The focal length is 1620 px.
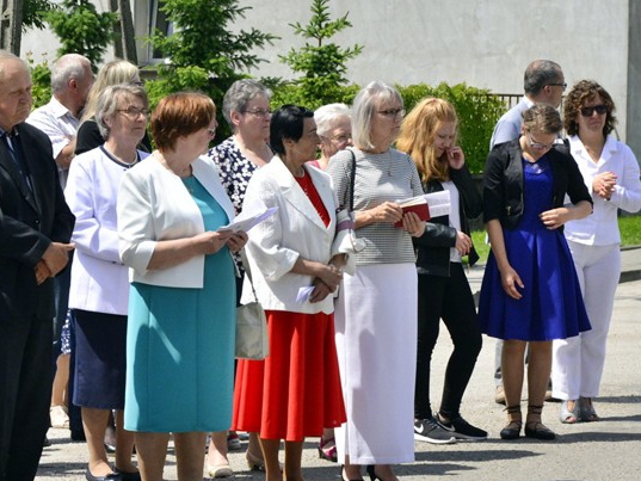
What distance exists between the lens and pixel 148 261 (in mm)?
7062

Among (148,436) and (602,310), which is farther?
(602,310)

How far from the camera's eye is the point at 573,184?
979cm

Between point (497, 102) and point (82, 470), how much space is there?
17022mm

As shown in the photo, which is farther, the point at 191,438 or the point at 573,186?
the point at 573,186

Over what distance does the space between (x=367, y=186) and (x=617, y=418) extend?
2970mm

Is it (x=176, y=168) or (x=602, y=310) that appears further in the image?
(x=602, y=310)

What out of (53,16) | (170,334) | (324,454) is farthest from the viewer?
(53,16)

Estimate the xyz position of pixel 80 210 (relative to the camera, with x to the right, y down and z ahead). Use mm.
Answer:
(-1227, -153, 8267)

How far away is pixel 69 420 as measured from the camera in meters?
9.71

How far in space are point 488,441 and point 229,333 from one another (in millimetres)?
2836

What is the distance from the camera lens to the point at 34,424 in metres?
7.10

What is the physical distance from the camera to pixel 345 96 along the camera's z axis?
22.8m

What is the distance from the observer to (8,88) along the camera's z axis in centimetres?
684

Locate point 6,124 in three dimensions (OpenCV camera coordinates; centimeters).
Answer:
(-134, -50, 691)

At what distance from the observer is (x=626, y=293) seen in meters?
17.7

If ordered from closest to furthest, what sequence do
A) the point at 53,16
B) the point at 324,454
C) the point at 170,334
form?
the point at 170,334
the point at 324,454
the point at 53,16

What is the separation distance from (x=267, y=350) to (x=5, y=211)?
142cm

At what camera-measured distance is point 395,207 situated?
8.17m

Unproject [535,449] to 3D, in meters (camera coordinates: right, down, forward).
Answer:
(1.23, 1.19, 9.31)

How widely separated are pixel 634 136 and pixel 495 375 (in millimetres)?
15113

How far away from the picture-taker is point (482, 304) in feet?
32.5

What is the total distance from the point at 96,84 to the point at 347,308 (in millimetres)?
2149
